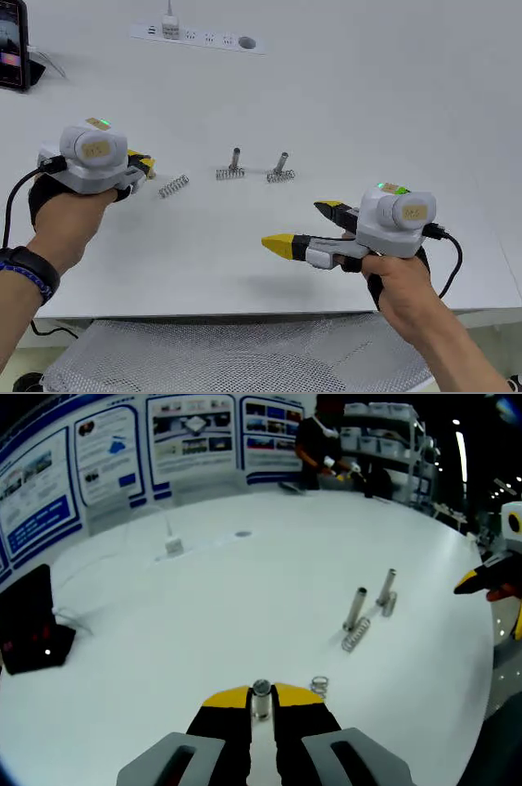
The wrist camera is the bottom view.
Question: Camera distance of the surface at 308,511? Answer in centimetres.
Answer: approximately 66.5 cm

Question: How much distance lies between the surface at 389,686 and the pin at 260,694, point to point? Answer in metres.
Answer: approximately 0.143 m

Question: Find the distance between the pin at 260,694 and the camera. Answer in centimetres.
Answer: approximately 11.0 cm

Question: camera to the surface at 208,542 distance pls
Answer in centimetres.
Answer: approximately 43.5 cm

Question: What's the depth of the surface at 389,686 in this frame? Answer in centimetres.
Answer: approximately 15.2 cm

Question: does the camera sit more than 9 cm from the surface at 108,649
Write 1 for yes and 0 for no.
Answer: 1

